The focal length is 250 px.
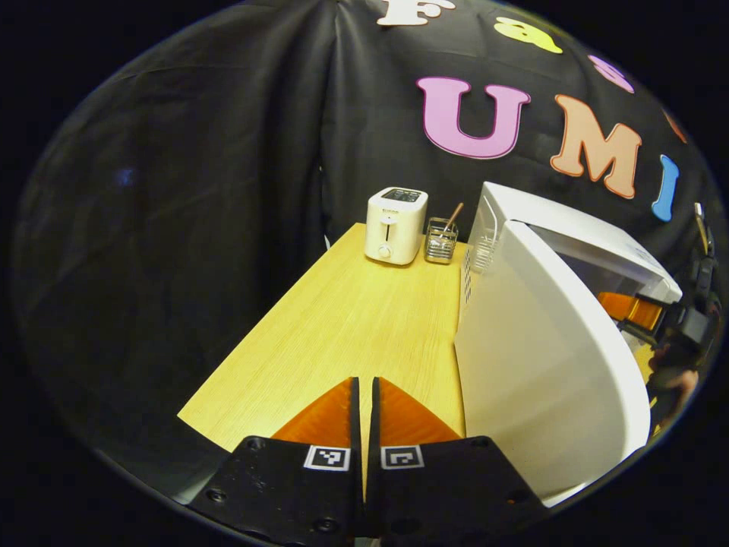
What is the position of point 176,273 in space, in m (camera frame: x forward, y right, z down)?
(0.348, -0.345, -0.003)

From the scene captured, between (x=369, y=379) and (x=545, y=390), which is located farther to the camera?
(x=369, y=379)

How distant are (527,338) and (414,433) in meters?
0.149

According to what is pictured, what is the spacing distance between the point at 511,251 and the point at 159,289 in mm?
530

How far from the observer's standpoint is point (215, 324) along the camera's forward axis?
0.452m

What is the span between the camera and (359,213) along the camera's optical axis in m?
0.790

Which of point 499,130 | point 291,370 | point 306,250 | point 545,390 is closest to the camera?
point 545,390

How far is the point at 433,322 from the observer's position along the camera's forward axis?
42.1 centimetres

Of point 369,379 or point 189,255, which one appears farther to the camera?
point 189,255

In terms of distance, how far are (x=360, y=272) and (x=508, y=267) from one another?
14.05 inches

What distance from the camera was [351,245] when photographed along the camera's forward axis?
65.6cm

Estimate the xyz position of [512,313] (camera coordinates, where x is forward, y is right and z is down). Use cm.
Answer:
(20.3, 14.5, 4.4)

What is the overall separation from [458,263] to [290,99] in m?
0.708

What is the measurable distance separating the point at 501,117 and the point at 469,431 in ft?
2.578

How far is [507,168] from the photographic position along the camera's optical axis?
545mm

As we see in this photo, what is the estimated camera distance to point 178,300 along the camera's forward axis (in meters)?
0.359

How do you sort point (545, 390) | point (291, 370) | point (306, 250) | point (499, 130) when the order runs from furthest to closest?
point (306, 250) → point (499, 130) → point (291, 370) → point (545, 390)

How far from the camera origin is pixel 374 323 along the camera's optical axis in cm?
40.9

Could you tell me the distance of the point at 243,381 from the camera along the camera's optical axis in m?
0.279

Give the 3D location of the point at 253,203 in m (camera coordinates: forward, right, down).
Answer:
(0.487, -0.251, -0.181)

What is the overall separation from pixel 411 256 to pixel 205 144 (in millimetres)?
537

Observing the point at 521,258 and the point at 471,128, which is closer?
the point at 521,258

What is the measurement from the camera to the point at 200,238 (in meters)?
0.384
